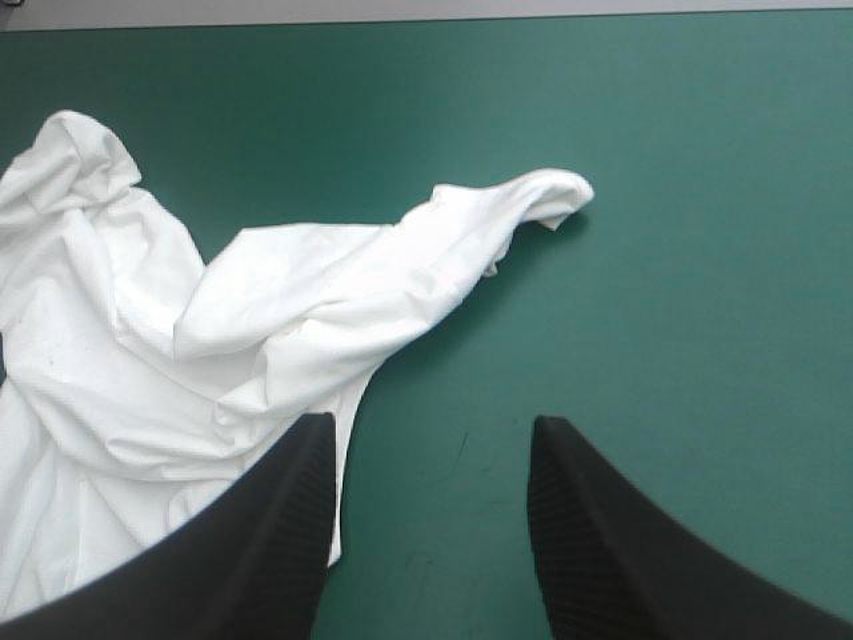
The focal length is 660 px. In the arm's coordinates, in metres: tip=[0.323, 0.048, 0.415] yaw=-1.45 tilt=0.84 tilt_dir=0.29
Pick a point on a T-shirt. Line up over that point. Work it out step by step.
T-shirt: pixel (268, 322)
Spot straight below the gripper: (513, 575)
Error right in the image: about -0.157 m
Error up in the image: about 0.152 m
Image right, in the arm's axes = (cos(yaw), sin(yaw)) = (cos(-1.45), sin(-1.45)) = (0.121, -0.993)
Image up, in the arm's axes = (-sin(yaw), cos(yaw)) = (0.993, 0.121)
Move = error right * image right + error up * image up = -0.157 * (0.121, -0.993) + 0.152 * (0.993, 0.121) = (0.132, 0.174) m
New position = tip + move = (0.323, 0.048) + (0.132, 0.174) = (0.455, 0.222) m
Length of the move = sqrt(0.132^2 + 0.174^2) = 0.218 m
Lined up to begin with (within 0.02 m)? 0.218 >= 0.02, so no
